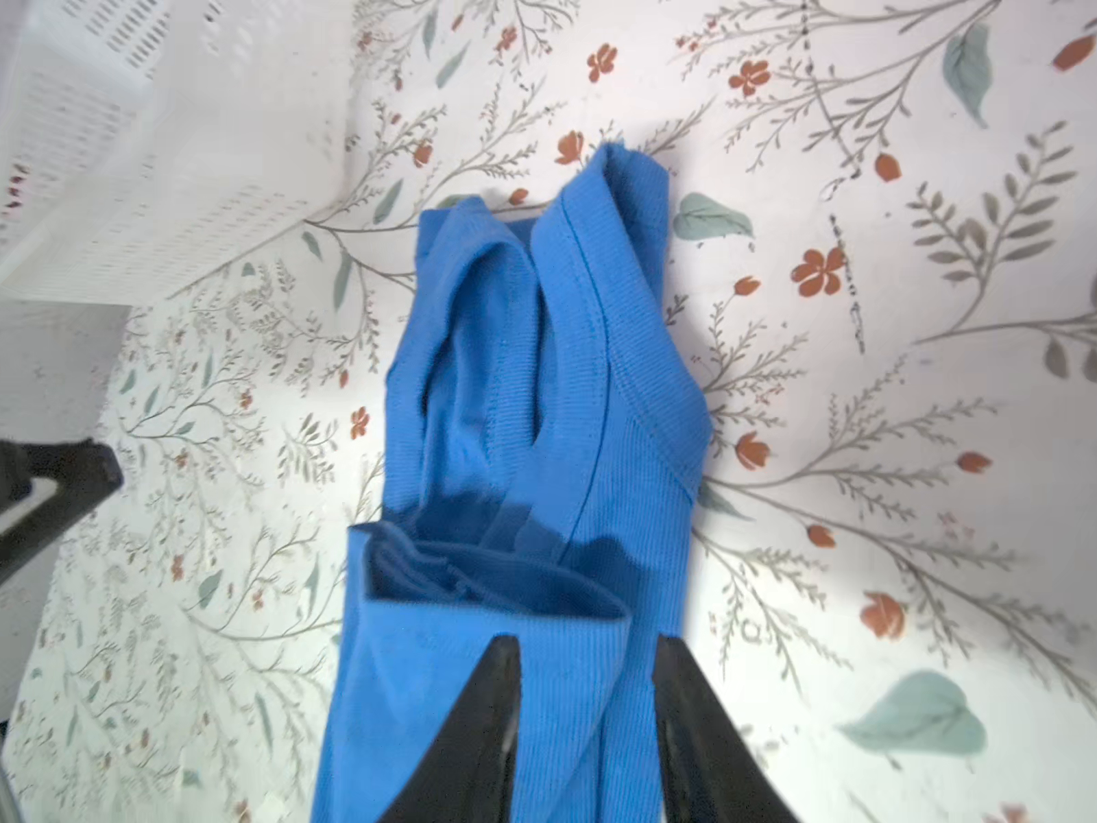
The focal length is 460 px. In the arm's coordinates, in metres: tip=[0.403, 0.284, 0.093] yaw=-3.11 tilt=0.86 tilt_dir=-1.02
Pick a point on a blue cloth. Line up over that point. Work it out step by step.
Blue cloth: pixel (548, 421)
Where the gripper would land: (687, 609)
Gap right in the picture ≈ -0.054 m
Gap up in the picture ≈ 0.065 m
Picture right, in the arm's axes = (cos(yaw), sin(yaw)) = (cos(-3.11), sin(-3.11)) = (-1.000, -0.032)
Picture up, in the arm's axes = (-sin(yaw), cos(yaw)) = (0.032, -1.000)
Move = gap right × picture right + gap up × picture up = -0.054 × (-1.000, -0.032) + 0.065 × (0.032, -1.000) = (0.056, -0.063) m
New position = tip + move = (0.403, 0.284) + (0.056, -0.063) = (0.459, 0.221) m
Length of the move = √(0.056² + (-0.063)²) = 0.084 m
Lined up before the move (within 0.02 m)? 0.084 ≥ 0.02, so no
